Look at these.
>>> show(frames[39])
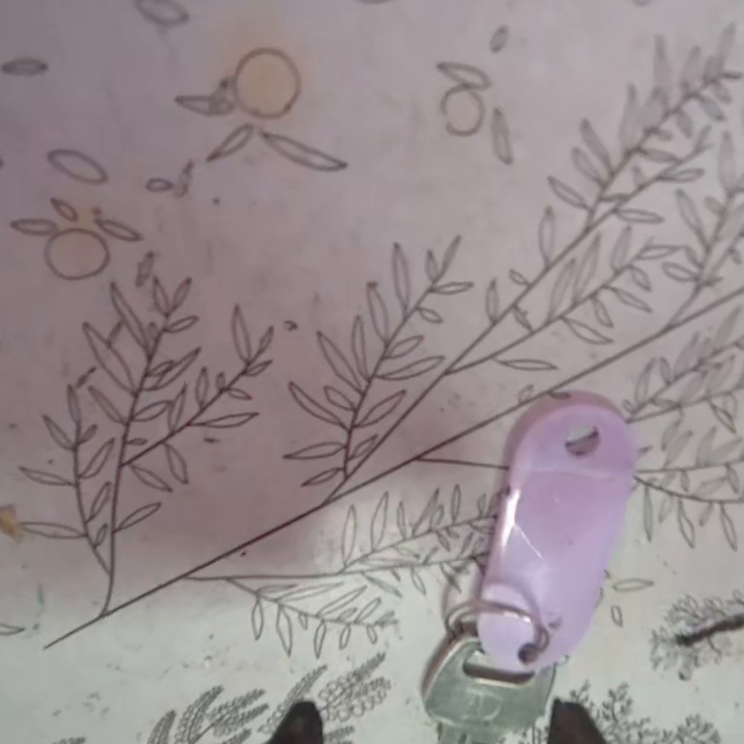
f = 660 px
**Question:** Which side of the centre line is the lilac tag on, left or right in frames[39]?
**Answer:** right

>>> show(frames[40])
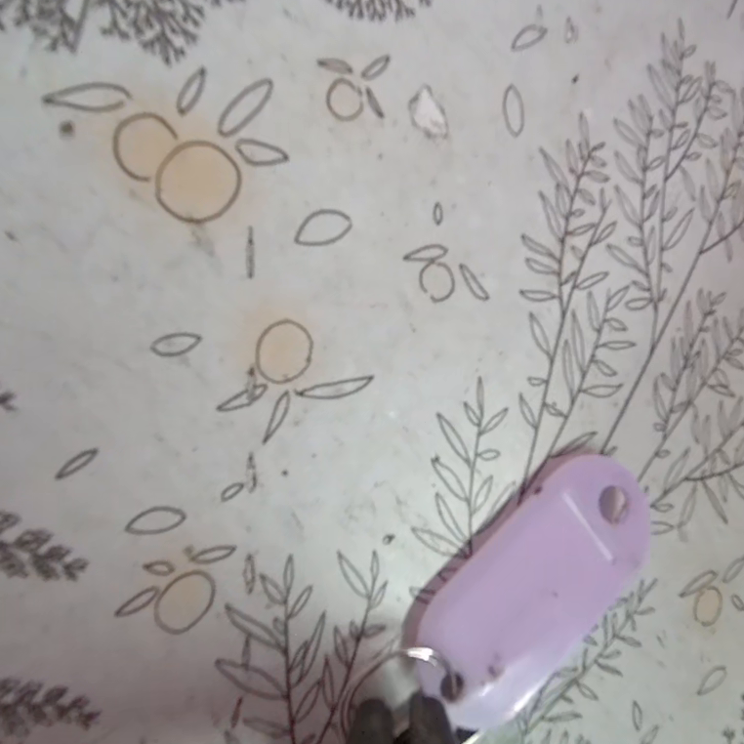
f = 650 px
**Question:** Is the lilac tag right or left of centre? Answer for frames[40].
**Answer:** right

